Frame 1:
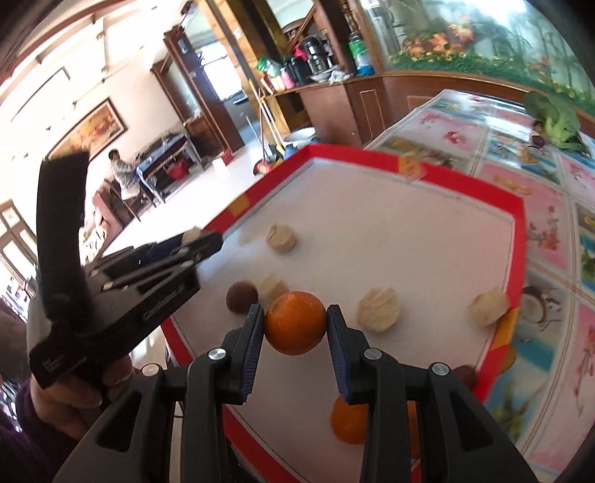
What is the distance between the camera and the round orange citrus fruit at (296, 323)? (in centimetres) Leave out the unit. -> 10
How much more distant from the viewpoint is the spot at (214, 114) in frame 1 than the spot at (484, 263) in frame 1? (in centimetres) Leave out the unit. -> 257
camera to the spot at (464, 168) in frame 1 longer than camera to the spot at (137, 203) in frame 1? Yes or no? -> No
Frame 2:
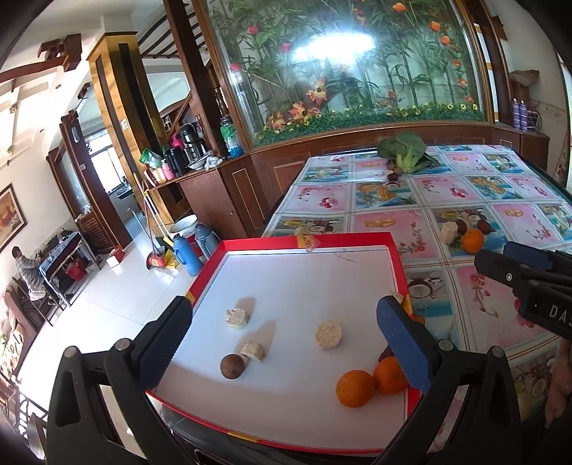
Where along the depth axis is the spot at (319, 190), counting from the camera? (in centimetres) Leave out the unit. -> 48
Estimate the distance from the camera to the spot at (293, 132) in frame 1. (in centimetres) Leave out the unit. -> 175
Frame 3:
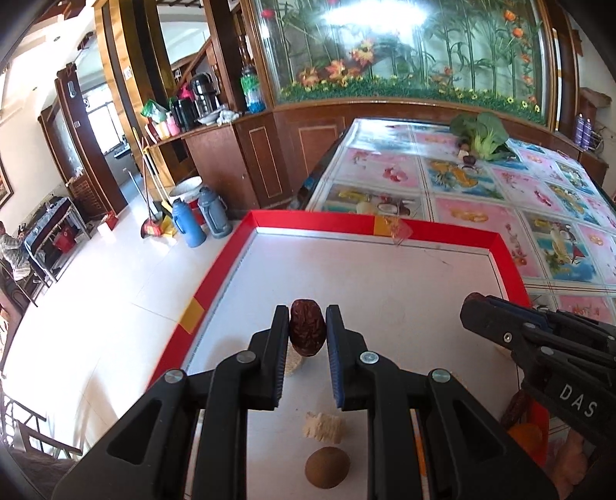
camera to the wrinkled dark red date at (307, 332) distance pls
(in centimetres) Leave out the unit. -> 11
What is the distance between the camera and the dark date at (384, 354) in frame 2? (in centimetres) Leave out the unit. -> 15
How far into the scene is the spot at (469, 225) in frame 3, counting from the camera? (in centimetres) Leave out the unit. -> 22
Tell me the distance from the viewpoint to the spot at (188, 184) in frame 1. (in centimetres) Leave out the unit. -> 294
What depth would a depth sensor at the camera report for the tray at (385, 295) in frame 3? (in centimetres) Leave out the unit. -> 17
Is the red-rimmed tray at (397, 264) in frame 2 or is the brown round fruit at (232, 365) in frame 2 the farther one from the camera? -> red-rimmed tray
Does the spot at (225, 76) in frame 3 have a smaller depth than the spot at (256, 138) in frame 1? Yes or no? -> Yes
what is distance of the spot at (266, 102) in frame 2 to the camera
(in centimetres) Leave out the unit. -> 121
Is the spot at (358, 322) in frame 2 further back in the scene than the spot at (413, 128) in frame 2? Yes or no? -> No
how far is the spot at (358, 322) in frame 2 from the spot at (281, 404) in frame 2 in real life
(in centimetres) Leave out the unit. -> 11
